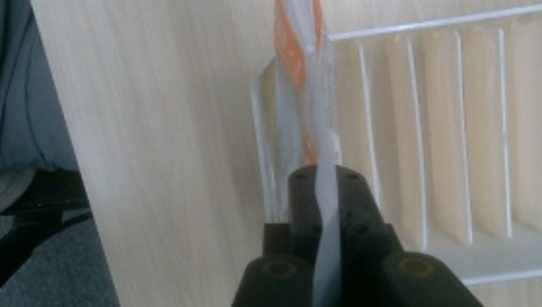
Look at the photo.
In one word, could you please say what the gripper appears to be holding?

Packet

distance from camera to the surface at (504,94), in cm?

24 centimetres.

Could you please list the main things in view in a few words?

Gripper, packet, white slatted container, wooden table

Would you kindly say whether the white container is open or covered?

Open at the top

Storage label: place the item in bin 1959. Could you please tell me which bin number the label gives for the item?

The label says the item should go in bin 1959.

